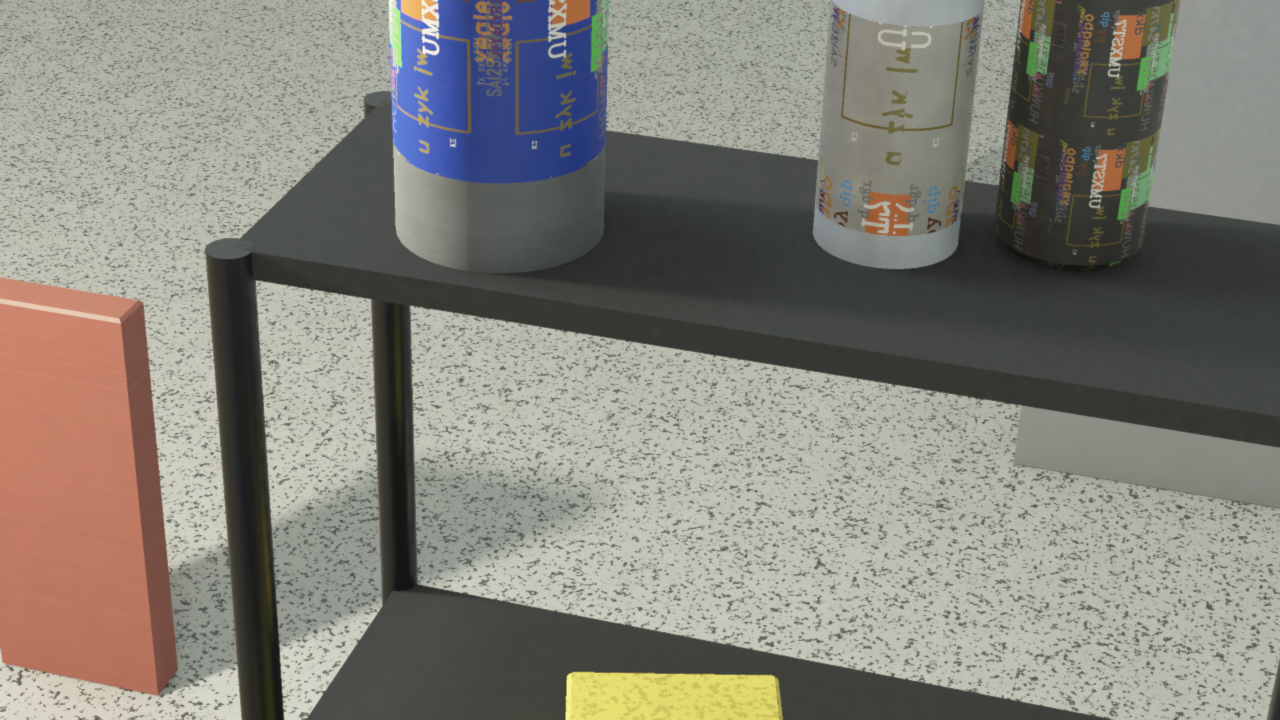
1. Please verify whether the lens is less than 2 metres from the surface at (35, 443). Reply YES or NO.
NO
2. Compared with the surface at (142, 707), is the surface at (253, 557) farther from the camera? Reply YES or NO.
NO
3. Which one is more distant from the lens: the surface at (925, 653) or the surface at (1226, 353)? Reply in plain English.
The surface at (925, 653), I'd say.
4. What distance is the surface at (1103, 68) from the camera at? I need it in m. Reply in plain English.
Its depth is about 0.85 metres.
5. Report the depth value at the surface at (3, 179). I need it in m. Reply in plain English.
It's roughly 4.09 metres from the lens.
